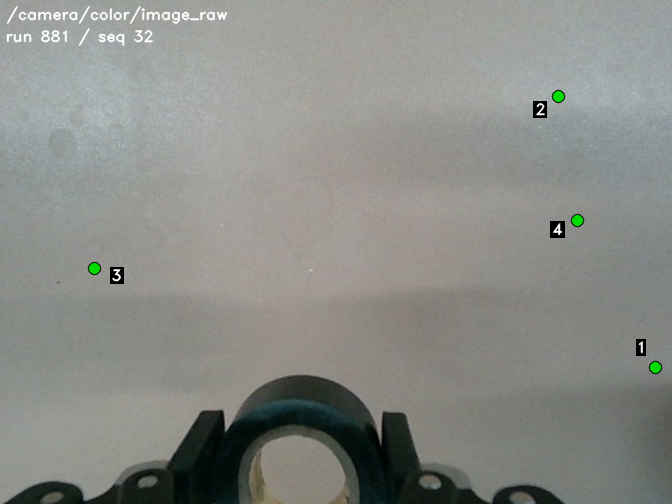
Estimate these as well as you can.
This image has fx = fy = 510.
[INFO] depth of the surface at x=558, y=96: 0.244 metres
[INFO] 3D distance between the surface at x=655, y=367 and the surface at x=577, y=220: 0.100 metres
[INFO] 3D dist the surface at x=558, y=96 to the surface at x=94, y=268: 0.248 metres
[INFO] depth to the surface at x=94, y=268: 0.261 metres
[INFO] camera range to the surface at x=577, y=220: 0.258 metres
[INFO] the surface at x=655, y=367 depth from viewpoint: 0.278 metres
